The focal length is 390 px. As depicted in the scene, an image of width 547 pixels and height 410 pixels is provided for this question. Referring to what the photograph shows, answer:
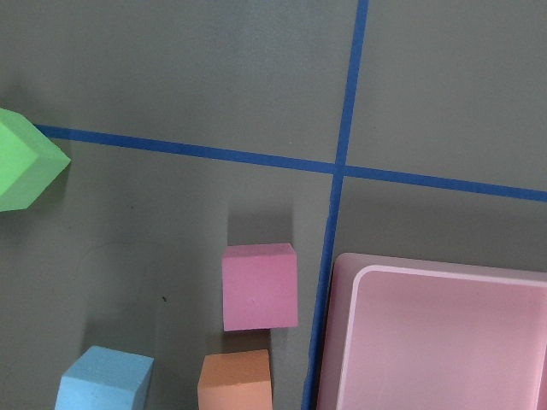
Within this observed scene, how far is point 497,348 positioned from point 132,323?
0.36m

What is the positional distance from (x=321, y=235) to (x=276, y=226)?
0.145 feet

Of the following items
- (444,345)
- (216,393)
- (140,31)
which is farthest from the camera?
(444,345)

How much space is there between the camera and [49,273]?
36.4 centimetres

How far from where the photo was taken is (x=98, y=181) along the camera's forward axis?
0.36m

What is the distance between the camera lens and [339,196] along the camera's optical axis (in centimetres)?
37.5

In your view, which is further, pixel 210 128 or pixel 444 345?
pixel 444 345

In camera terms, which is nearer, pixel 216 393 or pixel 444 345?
pixel 216 393

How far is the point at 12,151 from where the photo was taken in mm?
298

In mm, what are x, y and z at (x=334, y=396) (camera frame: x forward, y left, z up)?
(294, -45, -144)

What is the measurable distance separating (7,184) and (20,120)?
69 millimetres

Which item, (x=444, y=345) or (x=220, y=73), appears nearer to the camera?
(x=220, y=73)

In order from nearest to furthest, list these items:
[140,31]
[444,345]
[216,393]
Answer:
[216,393] < [140,31] < [444,345]

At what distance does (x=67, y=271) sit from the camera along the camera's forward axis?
0.36m

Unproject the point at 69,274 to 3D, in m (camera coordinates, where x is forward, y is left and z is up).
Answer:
(0.365, 0.189, -0.066)

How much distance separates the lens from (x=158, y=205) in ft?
1.20

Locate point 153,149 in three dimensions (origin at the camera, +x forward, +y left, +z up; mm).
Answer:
(363, 111, 49)

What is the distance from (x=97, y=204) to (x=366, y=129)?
0.26 metres

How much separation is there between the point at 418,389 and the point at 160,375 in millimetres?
252

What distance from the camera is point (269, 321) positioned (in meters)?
0.32

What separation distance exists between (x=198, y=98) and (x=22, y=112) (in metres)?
0.16

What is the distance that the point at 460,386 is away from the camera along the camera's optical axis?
391 millimetres

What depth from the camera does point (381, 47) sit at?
1.205 ft
